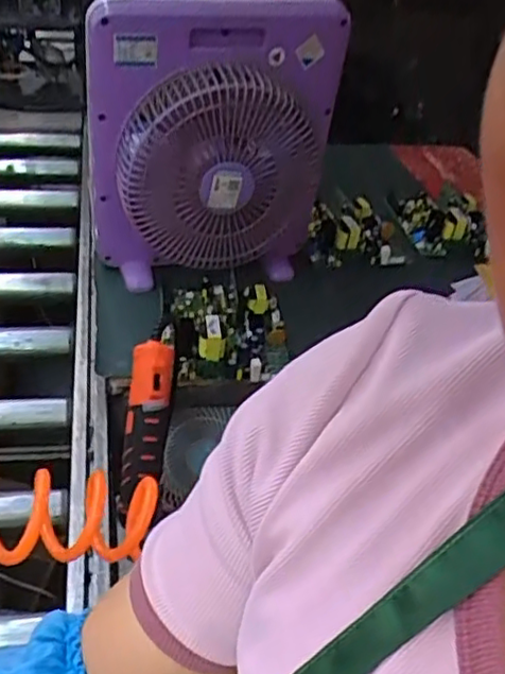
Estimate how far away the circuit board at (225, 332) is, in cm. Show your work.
Edge pixels: (161, 334), (286, 334)
Actual span across the view: about 16.0 cm
Span in the image = 286 - 161 = 125 px
Focal length: about 690 px
Distance from the camera = focal length * actual span / span in the image = 690 * 16.0 / 125 = 88.3 cm
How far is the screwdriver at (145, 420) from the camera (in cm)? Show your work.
Edge pixels: (143, 342), (122, 522)
Actual span across the view: about 18.7 cm
Span in the image = sqrt((143 - 122)^2 + (522 - 342)^2) = 181 px
Distance from the camera = focal length * actual span / span in the image = 690 * 18.7 / 181 = 71.3 cm
